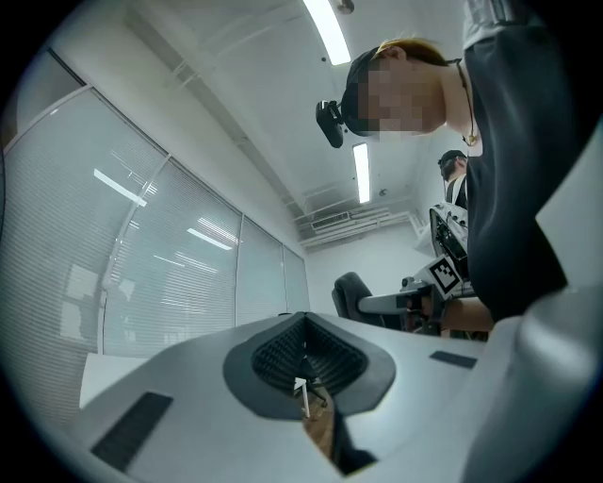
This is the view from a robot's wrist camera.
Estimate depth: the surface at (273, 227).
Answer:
2.35 meters
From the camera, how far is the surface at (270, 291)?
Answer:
1.79 meters
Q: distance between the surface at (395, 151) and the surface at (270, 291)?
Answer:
2.90 meters
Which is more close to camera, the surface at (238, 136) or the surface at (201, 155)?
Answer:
The surface at (201, 155)
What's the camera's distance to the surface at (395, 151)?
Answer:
1.85 meters
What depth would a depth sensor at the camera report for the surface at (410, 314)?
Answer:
0.19 meters
